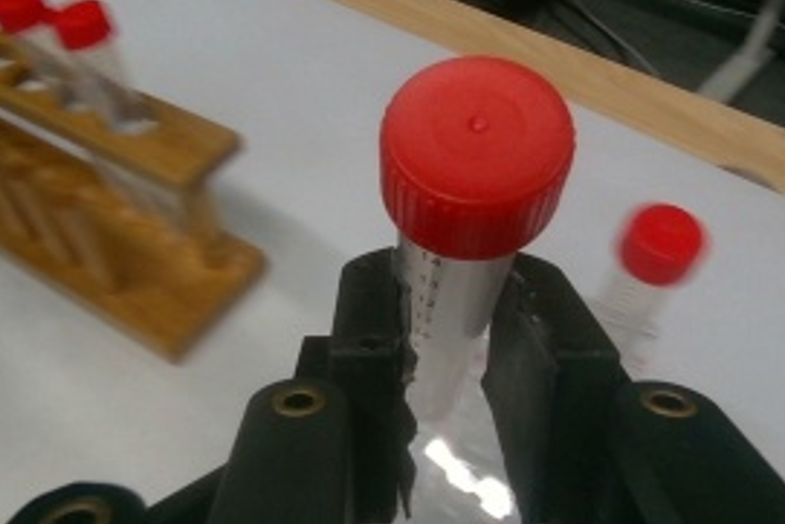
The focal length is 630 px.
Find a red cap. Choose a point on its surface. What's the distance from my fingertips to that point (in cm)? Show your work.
Where the fingertips would meet: at (433, 308), depth ≈ 11.2 cm
Red cap: at (476, 125), depth ≈ 5.4 cm
Ahead = object depth − fingertip depth = 5.4 − 11.2 = -5.8 cm
Right of the fingertips ≈ -0.1 cm
Down from the fingertips ≈ -1.9 cm
Total distance = √(ahead² + right² + down²) = √((-5.8)² + (-0.1)² + (-1.9)²) = 6.1 cm
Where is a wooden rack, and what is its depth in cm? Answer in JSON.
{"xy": [117, 224], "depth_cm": 31.7}
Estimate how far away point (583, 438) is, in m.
0.074
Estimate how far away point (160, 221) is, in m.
0.305
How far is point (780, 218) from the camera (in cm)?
34.4
